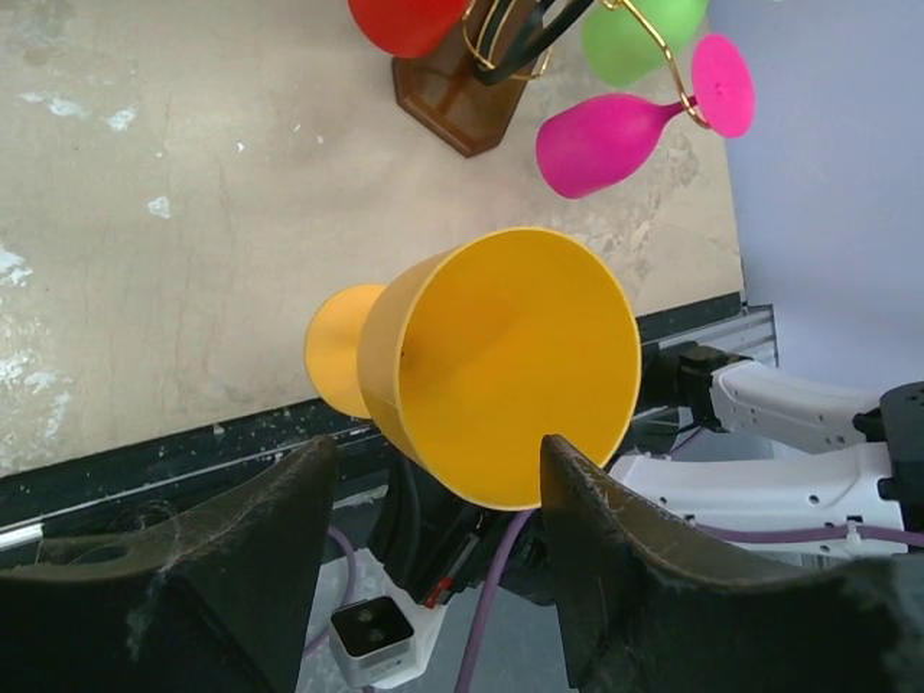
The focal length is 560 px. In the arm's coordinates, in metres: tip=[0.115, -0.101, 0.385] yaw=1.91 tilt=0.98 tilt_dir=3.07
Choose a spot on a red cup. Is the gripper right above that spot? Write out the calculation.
Red cup: at (406, 28)
Where the gripper would land: (421, 441)
Gap right in the picture ≈ 0.098 m (measured parallel to the ground, though from here the point appears left of the landing spot)
Gap up in the picture ≈ 0.273 m
Picture right, in the arm's axes = (cos(yaw), sin(yaw)) = (cos(1.91), sin(1.91)) = (-0.333, 0.943)
Picture up, in the arm's axes = (-sin(yaw), cos(yaw)) = (-0.943, -0.333)
Move = gap right * picture right + gap up * picture up = 0.098 * (-0.333, 0.943) + 0.273 * (-0.943, -0.333) = (-0.290, 0.002) m
Goal = tip + move = (0.115, -0.101) + (-0.290, 0.002) = (-0.175, -0.099) m
Distance to move = sqrt((-0.290)^2 + 0.002^2) = 0.290 m
Lined up (within 0.02 m)? 0.290 >= 0.02, so no
